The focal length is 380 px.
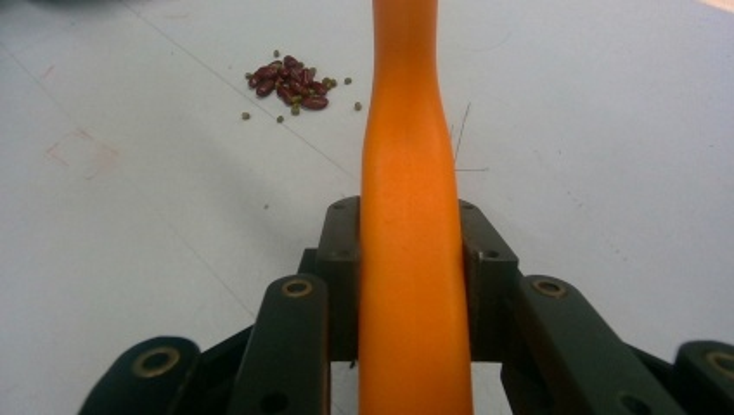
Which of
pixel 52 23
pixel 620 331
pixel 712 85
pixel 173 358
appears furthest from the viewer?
pixel 52 23

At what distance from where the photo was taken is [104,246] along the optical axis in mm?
204

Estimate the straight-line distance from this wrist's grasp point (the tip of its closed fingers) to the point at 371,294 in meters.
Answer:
0.04

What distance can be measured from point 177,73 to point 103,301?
16.6 centimetres

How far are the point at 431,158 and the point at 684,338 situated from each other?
6.72 inches

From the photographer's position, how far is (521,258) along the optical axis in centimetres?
19.4

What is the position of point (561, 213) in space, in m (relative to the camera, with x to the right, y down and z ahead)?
(0.108, 0.004, 0.207)

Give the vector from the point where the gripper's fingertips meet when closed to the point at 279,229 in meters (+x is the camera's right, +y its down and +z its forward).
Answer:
(-0.056, 0.006, 0.094)

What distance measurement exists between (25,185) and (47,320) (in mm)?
93

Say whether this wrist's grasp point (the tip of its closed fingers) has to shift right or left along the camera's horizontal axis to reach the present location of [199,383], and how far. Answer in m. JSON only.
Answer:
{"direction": "left", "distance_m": 0.035}

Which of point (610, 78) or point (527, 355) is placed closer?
point (527, 355)

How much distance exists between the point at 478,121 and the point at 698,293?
14.4 cm

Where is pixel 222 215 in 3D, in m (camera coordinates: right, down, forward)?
(-0.081, 0.005, 0.212)

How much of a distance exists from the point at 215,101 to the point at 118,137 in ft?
0.21

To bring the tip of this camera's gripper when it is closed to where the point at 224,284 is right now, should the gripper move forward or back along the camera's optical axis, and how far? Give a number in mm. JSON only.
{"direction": "forward", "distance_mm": 80}

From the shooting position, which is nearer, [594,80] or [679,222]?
[679,222]

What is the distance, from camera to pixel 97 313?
187 millimetres

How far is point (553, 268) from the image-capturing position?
191 mm

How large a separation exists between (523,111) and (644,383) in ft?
0.73

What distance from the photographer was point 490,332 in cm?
7.7

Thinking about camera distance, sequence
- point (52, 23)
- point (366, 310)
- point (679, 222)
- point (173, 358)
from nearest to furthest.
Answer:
point (173, 358) < point (366, 310) < point (679, 222) < point (52, 23)

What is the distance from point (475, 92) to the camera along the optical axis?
0.25m

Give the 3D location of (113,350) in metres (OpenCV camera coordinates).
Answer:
(-0.121, 0.068, 0.178)

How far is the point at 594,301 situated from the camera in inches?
7.19

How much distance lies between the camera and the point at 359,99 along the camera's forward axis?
0.25 meters

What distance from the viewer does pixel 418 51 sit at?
0.334 feet

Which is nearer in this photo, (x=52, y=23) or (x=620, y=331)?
(x=620, y=331)
